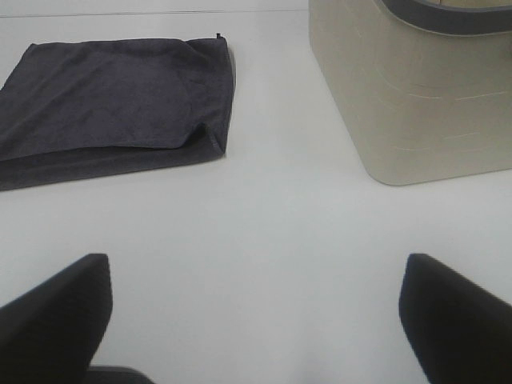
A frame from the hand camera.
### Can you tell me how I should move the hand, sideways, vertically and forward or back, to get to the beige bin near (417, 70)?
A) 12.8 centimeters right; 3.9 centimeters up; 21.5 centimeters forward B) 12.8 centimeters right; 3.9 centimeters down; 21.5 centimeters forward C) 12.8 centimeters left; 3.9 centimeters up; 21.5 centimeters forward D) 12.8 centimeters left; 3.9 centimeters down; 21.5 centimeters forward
A

